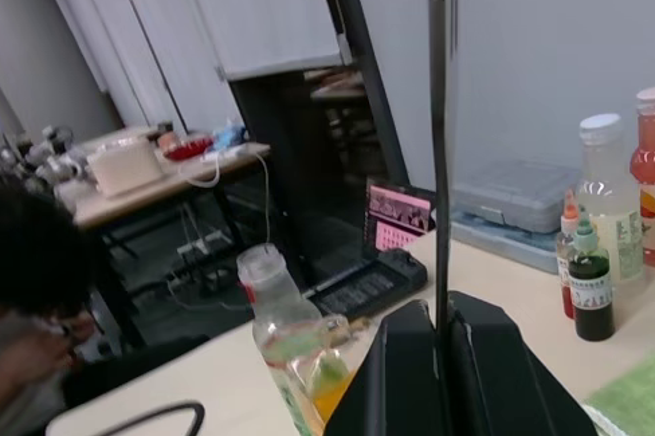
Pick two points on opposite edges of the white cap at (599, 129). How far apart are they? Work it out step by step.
Real size ≈ 4.1 cm
Opposite edges: (580, 132), (622, 126)
Size in pixels = √((622 - 580)² + (132 - 126)²) = 42 px
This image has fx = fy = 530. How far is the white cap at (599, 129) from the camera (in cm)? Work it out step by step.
Distance from the camera = focal length × real size / size in pixels = 530 × 4.1 / 42 = 51.7 cm
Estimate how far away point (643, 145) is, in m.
0.57
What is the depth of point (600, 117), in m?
0.53
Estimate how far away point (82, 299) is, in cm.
93.4
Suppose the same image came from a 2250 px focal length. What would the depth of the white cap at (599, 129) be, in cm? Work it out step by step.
Distance from the camera = focal length × real size / size in pixels = 2250 × 4.1 / 42 = 219.6 cm
